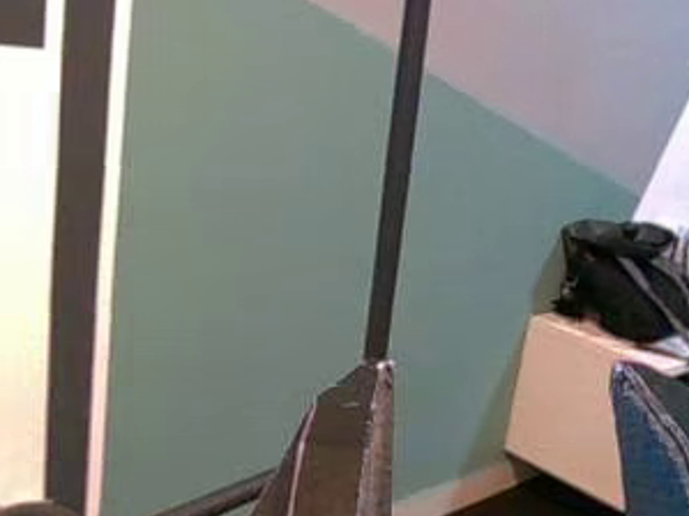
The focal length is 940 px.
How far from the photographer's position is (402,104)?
0.61 m

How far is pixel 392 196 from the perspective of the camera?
62.7 centimetres

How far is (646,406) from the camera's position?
3.74 inches

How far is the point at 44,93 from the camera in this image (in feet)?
4.12

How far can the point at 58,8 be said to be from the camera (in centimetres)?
121.6

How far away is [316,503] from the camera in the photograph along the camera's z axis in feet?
0.27
